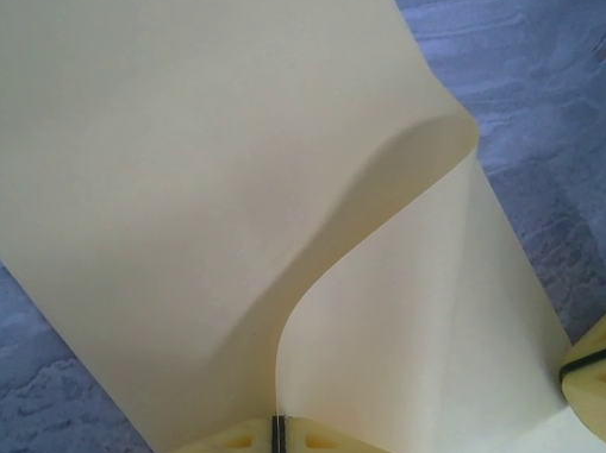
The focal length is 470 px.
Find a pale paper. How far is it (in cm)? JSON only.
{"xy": [168, 155], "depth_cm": 8.7}
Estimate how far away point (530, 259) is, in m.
0.115
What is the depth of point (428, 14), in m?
0.104
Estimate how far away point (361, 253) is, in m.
0.100
